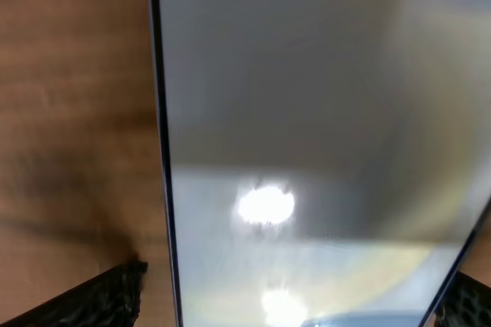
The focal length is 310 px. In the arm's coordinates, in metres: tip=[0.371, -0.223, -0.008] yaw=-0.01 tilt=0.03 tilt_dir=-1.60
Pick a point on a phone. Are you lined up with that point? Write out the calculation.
Phone: pixel (350, 108)
Where the gripper would land: (286, 281)
Offset right in the image ≈ 0.014 m
Offset up in the image ≈ 0.055 m
Image right, in the arm's axes = (cos(yaw), sin(yaw)) = (cos(-0.01), sin(-0.01)) = (1.000, -0.010)
Image up, in the arm's axes = (-sin(yaw), cos(yaw)) = (0.010, 1.000)
Move = offset right · image right + offset up · image up = 0.014 · (1.000, -0.010) + 0.055 · (0.010, 1.000) = (0.015, 0.055) m
Goal = tip + move = (0.371, -0.223) + (0.015, 0.055) = (0.386, -0.168) m
Distance to move = √(0.015² + 0.055²) = 0.057 m
Lined up (within 0.02 m)? 0.057 ≥ 0.02, so no
